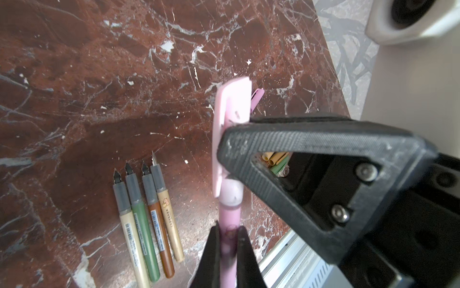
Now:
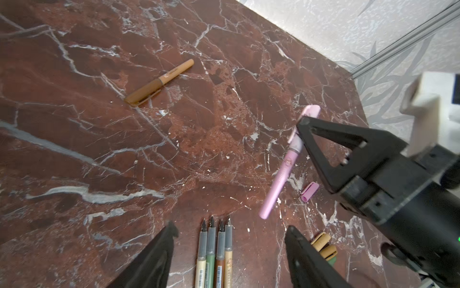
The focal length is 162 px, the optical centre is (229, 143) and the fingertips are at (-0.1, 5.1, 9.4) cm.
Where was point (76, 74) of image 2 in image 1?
out of view
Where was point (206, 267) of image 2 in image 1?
[135, 218]
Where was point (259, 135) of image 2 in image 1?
[175, 43]
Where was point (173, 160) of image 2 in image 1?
[27, 107]
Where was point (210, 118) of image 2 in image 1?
[78, 27]
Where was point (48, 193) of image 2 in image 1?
out of view
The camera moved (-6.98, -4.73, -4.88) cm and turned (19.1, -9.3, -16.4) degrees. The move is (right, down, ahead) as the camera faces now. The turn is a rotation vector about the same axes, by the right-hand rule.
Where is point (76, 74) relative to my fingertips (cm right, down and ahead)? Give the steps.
Match in image 1: out of view, so can't triangulate
Estimated depth: about 21.0 cm
Right of the camera: about -19.9 cm
Down from the camera: about -8.4 cm
From the fingertips = (right, down, depth) - fingertips = (-19.9, -8.4, 21.0) - (-0.1, 5.1, 9.4) = (-19.8, -13.5, 11.6) cm
Between the fingers? no
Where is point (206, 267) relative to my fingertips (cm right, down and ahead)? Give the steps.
Match in image 1: (135, 218)
Lens distortion: small
Without the rotation = (135, 218) rotated by (-19.1, 9.3, 16.4) degrees = (126, 253)
Parallax in x = 126 - 206 = -80 px
Pixels from centre = 126 - 229 = -103 px
Depth = (focal length * move right - pixels from centre * move ahead) / parallax = (162 * (-6.98) - (-103) * (-4.88)) / (-80) = (-1130.76 - 502.64) / (-80) = -1633.4 / (-80) = 20.4 cm
Right of the camera: about -2.8 cm
Down from the camera: about 14.7 cm
From the fingertips = (right, down, depth) - fingertips = (-2.8, 14.7, 20.4) - (-0.1, 5.1, 9.4) = (-2.7, 9.6, 11.0) cm
Between the fingers? no
